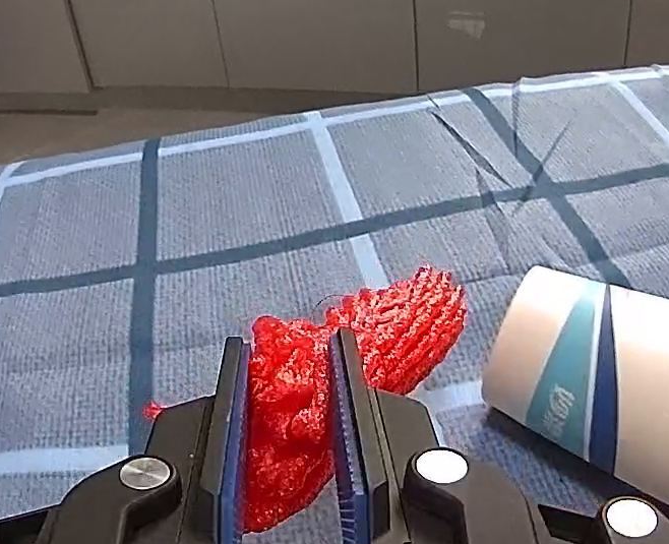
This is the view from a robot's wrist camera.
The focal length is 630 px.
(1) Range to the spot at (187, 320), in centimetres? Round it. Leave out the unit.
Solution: 27
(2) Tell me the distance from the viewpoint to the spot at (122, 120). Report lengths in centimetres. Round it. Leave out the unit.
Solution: 148
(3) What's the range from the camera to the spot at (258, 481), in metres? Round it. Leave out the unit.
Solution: 0.12
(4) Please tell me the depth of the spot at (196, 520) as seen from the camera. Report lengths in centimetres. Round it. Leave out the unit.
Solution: 7
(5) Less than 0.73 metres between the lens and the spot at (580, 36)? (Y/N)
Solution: N
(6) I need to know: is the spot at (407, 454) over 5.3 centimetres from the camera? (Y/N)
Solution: Y
